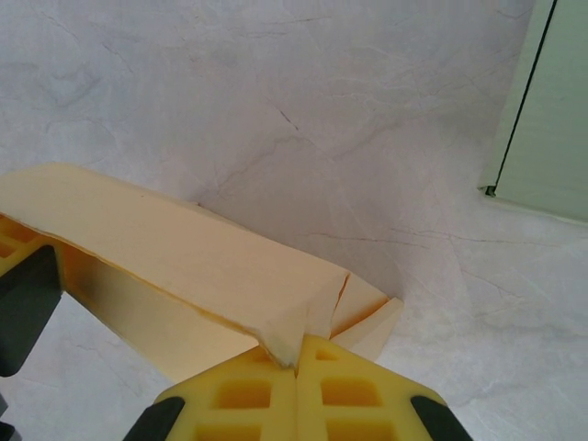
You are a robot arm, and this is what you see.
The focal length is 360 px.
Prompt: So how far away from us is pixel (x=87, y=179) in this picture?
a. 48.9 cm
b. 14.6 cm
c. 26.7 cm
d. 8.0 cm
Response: b

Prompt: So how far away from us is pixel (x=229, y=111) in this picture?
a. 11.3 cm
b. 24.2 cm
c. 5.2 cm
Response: b

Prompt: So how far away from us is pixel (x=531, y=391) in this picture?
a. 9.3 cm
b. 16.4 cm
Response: b

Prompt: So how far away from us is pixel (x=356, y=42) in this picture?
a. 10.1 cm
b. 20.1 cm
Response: b

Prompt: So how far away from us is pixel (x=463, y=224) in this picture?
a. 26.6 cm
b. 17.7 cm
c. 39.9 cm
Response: b

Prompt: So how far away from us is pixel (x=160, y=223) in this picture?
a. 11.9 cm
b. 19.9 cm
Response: a

